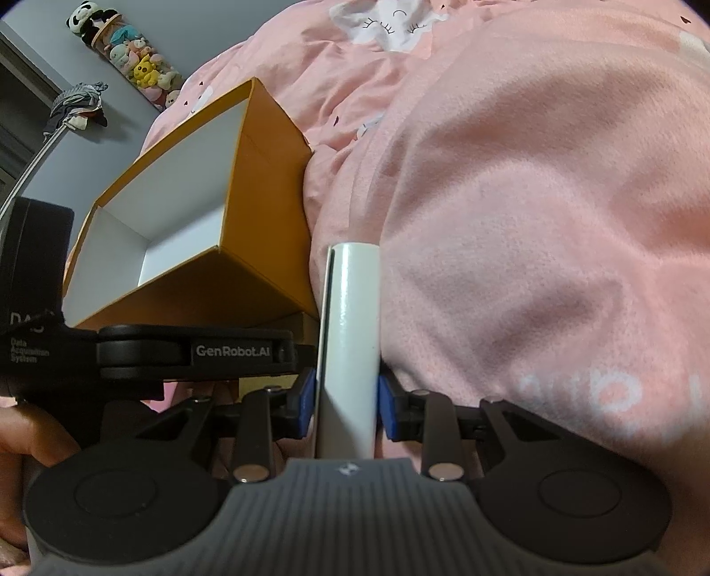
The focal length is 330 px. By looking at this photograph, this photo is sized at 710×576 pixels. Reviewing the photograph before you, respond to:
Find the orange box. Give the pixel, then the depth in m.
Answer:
(266, 208), 0.227 m

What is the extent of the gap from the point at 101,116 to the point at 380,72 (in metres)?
1.807

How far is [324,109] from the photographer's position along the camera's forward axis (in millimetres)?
361

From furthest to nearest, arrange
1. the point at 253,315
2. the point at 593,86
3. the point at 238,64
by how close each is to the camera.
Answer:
the point at 238,64, the point at 253,315, the point at 593,86

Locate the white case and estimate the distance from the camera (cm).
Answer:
(351, 337), 13.0 cm

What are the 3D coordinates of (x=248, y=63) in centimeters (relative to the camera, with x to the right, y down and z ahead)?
(-16.6, -38.8, 42.6)

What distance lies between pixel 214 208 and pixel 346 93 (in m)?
0.217

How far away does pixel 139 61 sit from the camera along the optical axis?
1.306 metres

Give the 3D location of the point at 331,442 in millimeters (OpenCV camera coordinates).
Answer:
(-7, 56, 121)

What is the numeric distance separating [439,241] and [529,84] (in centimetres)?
7.2

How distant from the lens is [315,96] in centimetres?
36.4

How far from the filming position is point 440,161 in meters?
0.123

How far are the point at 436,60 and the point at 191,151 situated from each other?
28.7 centimetres

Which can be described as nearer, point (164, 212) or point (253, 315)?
point (253, 315)

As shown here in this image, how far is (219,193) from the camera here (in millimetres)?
390

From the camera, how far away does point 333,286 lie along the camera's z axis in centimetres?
14.0

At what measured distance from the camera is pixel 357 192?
16.6cm

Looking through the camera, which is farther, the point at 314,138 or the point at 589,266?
the point at 314,138

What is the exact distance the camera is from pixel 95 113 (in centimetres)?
116.1
